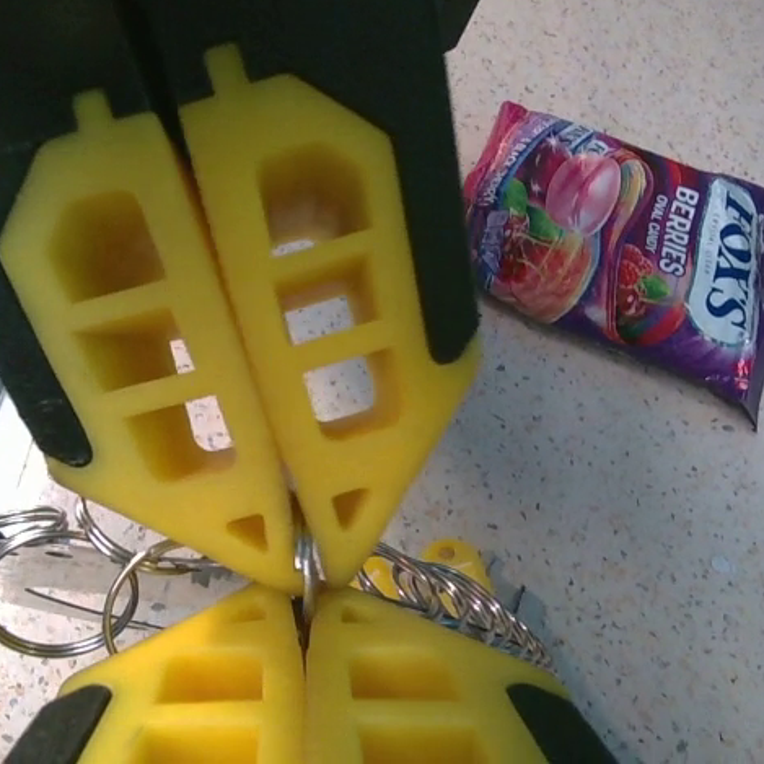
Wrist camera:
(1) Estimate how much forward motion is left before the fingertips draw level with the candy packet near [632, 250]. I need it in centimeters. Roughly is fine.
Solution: 22 centimeters forward.
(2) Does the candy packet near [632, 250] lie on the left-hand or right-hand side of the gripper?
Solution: That's right.
